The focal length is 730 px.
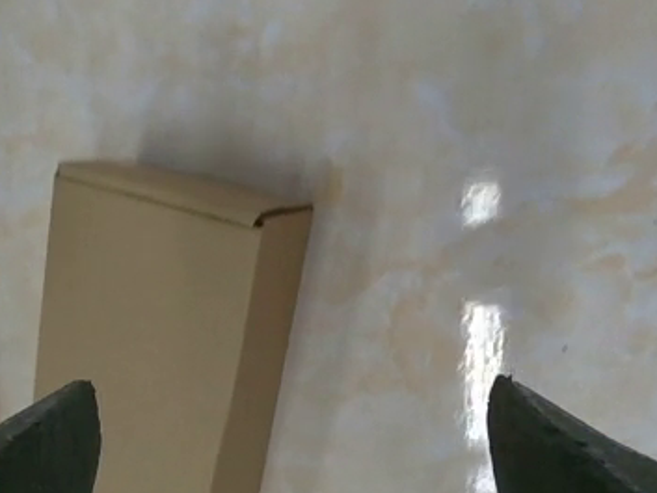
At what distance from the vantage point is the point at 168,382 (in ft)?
0.91

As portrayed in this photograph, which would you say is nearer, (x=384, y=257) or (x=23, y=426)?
(x=23, y=426)

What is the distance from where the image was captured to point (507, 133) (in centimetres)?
27.4

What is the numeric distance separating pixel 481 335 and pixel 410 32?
0.12 m

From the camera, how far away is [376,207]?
29.5 centimetres

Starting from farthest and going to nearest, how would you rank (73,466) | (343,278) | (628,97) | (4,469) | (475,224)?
1. (343,278)
2. (475,224)
3. (628,97)
4. (73,466)
5. (4,469)

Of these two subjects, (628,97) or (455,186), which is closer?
(628,97)

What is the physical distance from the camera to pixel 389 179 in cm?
29.2

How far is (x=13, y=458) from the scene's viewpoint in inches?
4.02

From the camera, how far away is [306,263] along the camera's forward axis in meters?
0.31

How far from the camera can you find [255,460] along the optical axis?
315 millimetres

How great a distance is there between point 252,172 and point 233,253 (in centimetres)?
6.1

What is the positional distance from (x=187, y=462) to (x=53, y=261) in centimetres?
9.7

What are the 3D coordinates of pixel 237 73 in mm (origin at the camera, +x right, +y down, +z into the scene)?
(-39, -72, 312)

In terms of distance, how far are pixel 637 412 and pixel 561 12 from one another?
5.77 inches

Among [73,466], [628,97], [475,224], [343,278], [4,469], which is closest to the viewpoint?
[4,469]

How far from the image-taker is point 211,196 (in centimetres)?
27.8

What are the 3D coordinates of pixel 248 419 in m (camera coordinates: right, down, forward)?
(-0.033, 0.071, 0.295)

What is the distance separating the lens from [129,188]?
27.5 centimetres

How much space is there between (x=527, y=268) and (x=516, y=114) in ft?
0.19

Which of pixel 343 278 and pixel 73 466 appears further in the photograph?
pixel 343 278

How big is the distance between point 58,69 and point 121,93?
0.125 feet

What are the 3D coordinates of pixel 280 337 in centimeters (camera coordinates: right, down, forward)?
(-2.0, 3.9, 30.5)
